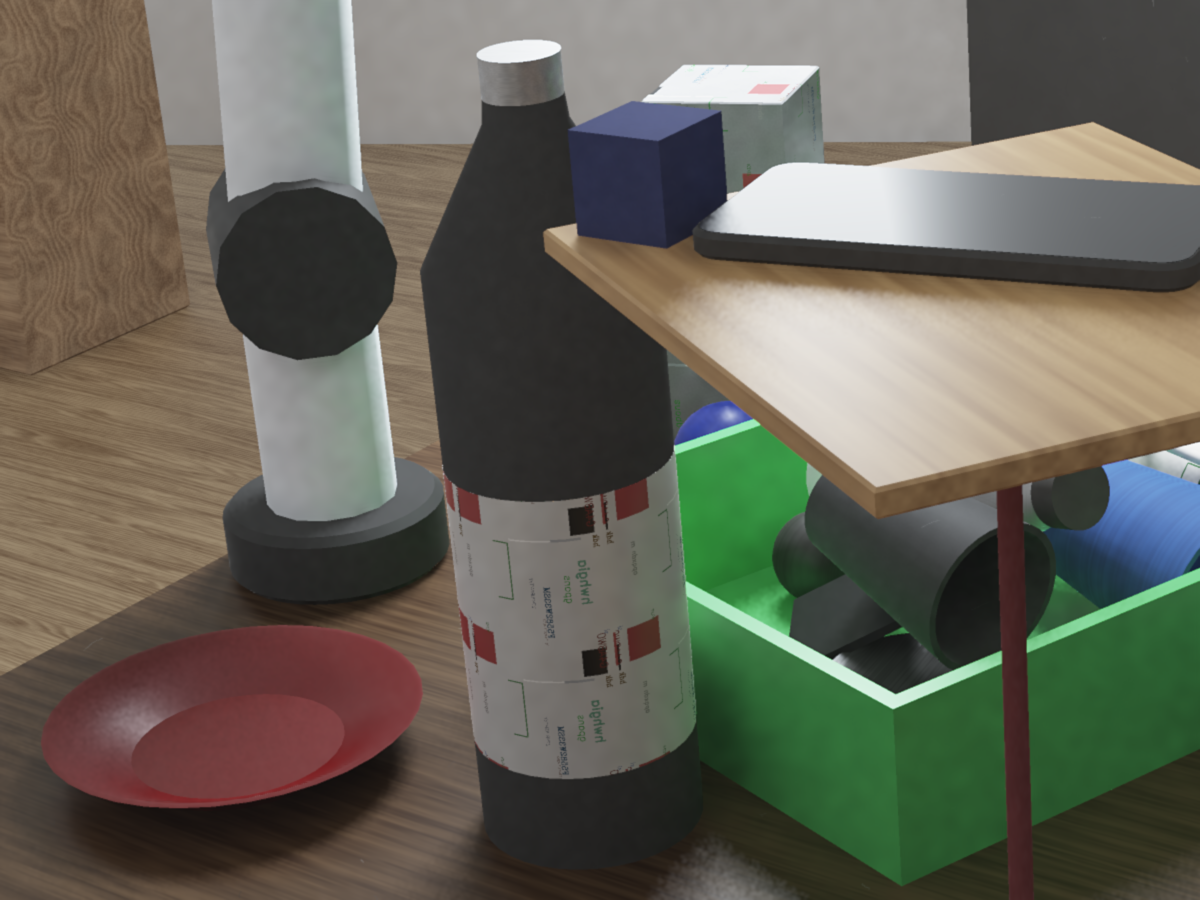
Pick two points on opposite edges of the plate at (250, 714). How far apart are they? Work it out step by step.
Physical size ≈ 16.0 cm
Edges: (44, 756), (421, 681)
Size in the image = sqrt((421 - 44)^2 + (756 - 681)^2) = 384 px
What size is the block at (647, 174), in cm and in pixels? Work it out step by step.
Physical size ≈ 4.5 cm
Edges: (572, 180), (725, 169)
Size in the image = sqrt((725 - 572)^2 + (180 - 169)^2) = 153 px
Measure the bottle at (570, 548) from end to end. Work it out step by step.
Physical size ≈ 31.6 cm
Edges: (512, 42), (607, 866)
Size in the image = sqrt((607 - 512)^2 + (866 - 42)^2) = 829 px
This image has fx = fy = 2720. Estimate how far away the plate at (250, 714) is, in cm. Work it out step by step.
Depth = focal length * physical size / size in the image = 2720 * 16.0 / 384 = 113.3 cm
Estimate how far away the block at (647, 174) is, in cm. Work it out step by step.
Depth = focal length * physical size / size in the image = 2720 * 4.5 / 153 = 80.0 cm
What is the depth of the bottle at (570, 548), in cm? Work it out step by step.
Depth = focal length * physical size / size in the image = 2720 * 31.6 / 829 = 103.7 cm
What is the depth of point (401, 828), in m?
1.086
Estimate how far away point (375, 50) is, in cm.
434.0
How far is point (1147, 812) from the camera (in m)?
1.049
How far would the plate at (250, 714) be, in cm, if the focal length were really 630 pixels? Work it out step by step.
Depth = focal length * physical size / size in the image = 630 * 16.0 / 384 = 26.2 cm
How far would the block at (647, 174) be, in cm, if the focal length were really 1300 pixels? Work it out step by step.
Depth = focal length * physical size / size in the image = 1300 * 4.5 / 153 = 38.2 cm
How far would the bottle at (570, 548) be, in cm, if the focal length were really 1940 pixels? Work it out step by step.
Depth = focal length * physical size / size in the image = 1940 * 31.6 / 829 = 73.9 cm
